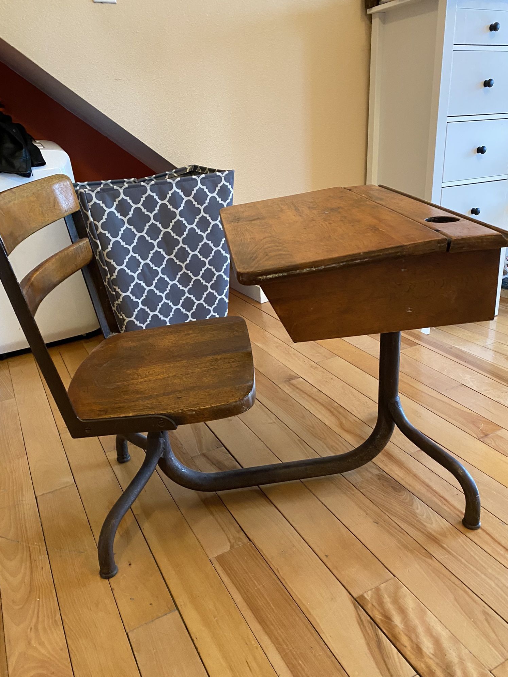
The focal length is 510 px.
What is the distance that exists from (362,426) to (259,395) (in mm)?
395

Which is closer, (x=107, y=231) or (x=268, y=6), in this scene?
(x=107, y=231)

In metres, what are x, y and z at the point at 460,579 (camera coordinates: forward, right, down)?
(1.07, 0.44, 0.51)

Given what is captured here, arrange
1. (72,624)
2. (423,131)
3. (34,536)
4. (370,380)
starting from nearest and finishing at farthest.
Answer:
(72,624) < (34,536) < (370,380) < (423,131)

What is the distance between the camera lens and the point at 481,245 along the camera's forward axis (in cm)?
88

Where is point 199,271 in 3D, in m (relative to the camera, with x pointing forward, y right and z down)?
(2.08, -0.22, -0.27)

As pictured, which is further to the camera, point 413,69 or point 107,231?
point 413,69

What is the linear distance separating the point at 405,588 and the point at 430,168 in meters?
1.68

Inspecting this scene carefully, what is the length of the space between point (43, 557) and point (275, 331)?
4.51 feet

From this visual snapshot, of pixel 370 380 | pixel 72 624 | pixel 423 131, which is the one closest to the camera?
pixel 72 624

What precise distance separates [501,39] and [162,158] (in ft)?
4.85

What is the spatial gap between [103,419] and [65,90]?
1.57 metres

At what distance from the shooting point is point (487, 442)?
1465mm

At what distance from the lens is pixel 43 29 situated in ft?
6.09

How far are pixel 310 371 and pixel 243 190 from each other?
1.02 m

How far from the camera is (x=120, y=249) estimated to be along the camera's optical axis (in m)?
1.91

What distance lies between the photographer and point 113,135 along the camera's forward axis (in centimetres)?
223

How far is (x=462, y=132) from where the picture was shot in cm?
210

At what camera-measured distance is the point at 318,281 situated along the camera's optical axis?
0.91 meters

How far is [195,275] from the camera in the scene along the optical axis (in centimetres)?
208

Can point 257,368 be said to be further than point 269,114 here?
No

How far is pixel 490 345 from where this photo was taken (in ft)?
6.74

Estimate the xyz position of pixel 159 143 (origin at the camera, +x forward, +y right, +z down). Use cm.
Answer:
(219, -41, -84)
